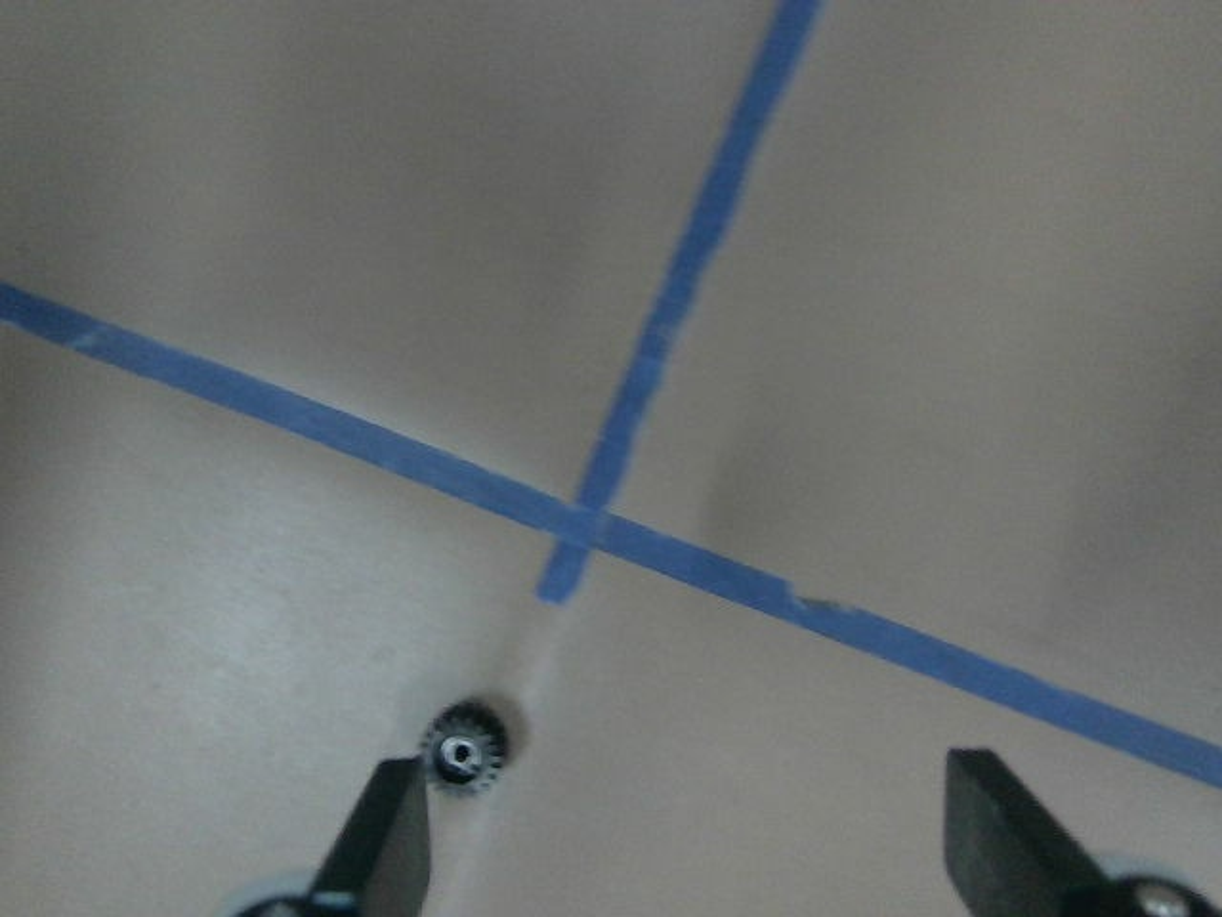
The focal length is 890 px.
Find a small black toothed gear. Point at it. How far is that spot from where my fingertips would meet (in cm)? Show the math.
Where the fingertips would meet: at (680, 778), depth ≈ 16.0 cm
Small black toothed gear: at (464, 746), depth ≈ 23.4 cm
Ahead = object depth - fingertip depth = 23.4 - 16.0 = 7.4 cm
Right of the fingertips ≈ -5.1 cm
Down from the fingertips ≈ 1.8 cm
Straight-line distance = √(ahead² + right² + down²) = √(7.4² + (-5.1)² + 1.8²) = 9.2 cm
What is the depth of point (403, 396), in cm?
22.6
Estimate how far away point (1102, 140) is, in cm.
20.5
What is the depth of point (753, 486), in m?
0.22
